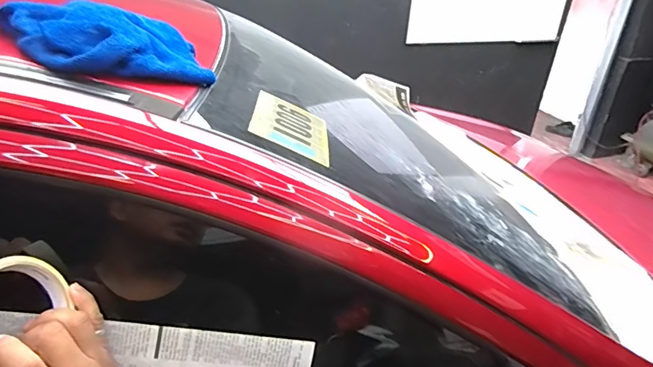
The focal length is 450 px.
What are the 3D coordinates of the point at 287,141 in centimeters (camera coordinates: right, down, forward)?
(-4.6, -4.8, 49.7)

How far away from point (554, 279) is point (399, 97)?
0.923 metres

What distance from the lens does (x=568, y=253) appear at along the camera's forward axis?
2.905ft

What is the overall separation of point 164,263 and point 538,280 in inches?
21.58

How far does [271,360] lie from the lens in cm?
45.2

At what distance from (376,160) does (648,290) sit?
0.603 m

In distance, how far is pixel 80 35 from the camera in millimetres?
433

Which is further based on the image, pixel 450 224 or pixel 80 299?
pixel 450 224

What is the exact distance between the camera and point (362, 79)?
5.838ft

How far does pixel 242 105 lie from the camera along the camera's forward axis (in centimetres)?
52.2

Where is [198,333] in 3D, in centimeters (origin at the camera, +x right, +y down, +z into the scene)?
(-12.7, 14.6, 42.9)

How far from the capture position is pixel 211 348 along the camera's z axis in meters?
0.436

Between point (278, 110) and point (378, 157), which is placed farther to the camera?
point (378, 157)

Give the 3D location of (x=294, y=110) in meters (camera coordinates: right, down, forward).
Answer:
(-0.045, -0.099, 0.591)

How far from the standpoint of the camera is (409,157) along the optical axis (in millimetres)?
709

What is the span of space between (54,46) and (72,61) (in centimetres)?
2.7

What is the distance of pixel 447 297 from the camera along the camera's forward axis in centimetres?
53.6

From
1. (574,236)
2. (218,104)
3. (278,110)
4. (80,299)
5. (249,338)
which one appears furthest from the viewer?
(574,236)

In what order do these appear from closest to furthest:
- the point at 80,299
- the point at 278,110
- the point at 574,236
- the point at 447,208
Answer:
the point at 80,299 → the point at 278,110 → the point at 447,208 → the point at 574,236

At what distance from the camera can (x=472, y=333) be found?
1.755ft

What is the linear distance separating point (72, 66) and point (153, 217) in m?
0.320

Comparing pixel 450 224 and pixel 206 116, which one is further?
pixel 450 224

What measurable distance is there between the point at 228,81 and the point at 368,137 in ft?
0.751
